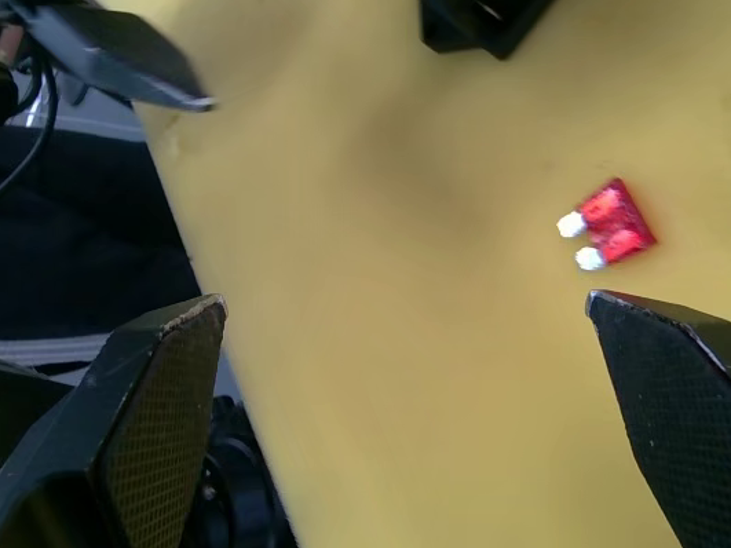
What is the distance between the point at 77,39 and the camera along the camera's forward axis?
16.2cm

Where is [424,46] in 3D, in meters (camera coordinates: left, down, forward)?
(-0.020, -0.075, 0.178)

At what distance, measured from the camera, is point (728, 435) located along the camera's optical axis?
6.5 centimetres

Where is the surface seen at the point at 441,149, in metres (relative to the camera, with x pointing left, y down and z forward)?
(-0.024, -0.039, 0.171)

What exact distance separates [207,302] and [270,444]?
5.51 inches

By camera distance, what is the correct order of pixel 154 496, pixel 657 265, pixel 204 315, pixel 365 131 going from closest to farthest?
1. pixel 154 496
2. pixel 204 315
3. pixel 657 265
4. pixel 365 131

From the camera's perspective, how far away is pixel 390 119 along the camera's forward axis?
0.613 feet

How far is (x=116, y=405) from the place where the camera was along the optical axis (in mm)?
62

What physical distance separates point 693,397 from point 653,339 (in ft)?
0.038

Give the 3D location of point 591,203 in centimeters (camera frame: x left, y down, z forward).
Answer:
(-5.7, -1.8, 13.8)

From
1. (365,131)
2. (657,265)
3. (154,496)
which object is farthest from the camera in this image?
(365,131)

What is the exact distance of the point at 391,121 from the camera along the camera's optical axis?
18.6cm

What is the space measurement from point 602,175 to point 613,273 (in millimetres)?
25

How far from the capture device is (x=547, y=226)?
14.5cm

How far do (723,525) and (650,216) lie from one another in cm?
8.0

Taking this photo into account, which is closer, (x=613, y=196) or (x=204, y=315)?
(x=204, y=315)

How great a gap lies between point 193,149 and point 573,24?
0.643 ft

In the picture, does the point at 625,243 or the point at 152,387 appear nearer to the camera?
the point at 152,387

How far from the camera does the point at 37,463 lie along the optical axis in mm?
57

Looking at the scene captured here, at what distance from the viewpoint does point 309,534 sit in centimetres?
20.0

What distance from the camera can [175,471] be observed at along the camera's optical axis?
0.074 meters

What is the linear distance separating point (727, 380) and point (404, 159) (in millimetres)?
130

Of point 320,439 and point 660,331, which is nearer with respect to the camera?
point 660,331
